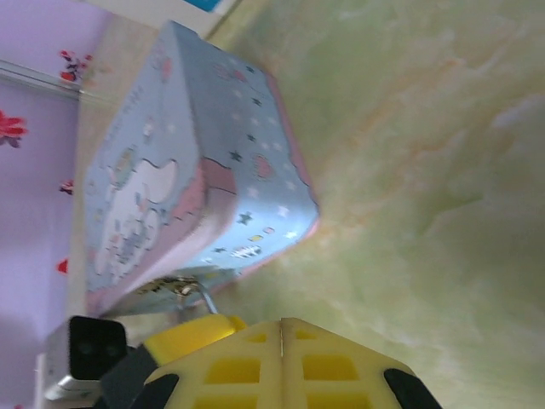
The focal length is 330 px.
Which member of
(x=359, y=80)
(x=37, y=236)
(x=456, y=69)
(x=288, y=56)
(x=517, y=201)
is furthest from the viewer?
(x=37, y=236)

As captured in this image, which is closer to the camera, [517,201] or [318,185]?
[517,201]

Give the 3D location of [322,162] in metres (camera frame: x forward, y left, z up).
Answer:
(0.188, -0.027, 0.024)

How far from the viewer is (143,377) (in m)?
0.15

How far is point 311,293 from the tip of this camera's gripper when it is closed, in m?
0.09

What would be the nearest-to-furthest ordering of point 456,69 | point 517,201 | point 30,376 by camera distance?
point 517,201, point 456,69, point 30,376

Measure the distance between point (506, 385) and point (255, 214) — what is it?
0.11m

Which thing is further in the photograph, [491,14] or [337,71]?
[337,71]

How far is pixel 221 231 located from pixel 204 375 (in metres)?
0.08

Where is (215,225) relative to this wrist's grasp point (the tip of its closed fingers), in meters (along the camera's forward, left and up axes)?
(0.047, 0.027, 0.028)

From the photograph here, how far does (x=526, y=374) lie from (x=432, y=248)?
51 mm

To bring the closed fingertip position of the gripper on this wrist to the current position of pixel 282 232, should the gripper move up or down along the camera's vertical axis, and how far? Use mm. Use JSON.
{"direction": "up", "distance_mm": 23}

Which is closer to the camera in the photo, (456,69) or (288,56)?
(456,69)

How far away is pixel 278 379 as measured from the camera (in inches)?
2.42

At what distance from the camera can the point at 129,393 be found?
0.15 meters

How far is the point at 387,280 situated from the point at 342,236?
0.105 ft

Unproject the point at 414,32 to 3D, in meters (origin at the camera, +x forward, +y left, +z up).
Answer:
(0.155, -0.066, 0.081)

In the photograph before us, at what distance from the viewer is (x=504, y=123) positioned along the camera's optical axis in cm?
12.4

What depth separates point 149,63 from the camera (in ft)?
0.64

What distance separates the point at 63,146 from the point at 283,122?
72.6cm

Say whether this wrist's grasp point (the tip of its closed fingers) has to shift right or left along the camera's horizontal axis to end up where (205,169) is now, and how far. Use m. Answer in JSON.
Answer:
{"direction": "left", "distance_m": 0.030}

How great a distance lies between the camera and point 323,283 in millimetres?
178

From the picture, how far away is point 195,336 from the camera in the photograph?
0.16m

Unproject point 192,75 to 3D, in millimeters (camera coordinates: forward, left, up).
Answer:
(164, 41, 65)

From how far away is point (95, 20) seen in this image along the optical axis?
2.003 ft

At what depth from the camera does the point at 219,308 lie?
0.805 feet

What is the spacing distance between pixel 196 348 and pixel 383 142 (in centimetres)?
13.2
